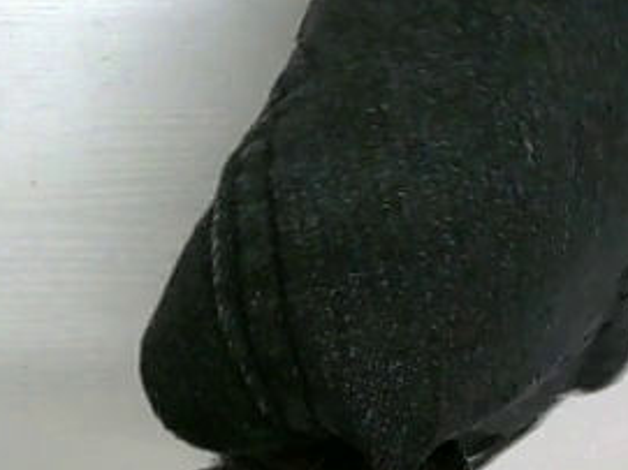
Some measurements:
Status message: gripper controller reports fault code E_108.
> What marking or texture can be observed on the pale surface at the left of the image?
The pale surface shows faint, roughly horizontal streaks.
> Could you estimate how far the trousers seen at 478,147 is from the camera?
about 0.142 m
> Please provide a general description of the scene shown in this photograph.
A large piece of dark, nearly black fabric, possibly a garment, fills most of the view. It lies against a pale, whitish surface that is visible mainly on the left and in the lower right corner. Raised seams run along the left part of the fabric.
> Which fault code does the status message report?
E_108
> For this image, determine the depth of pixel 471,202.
about 0.138 m
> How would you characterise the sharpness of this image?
Somewhat soft and grainy.
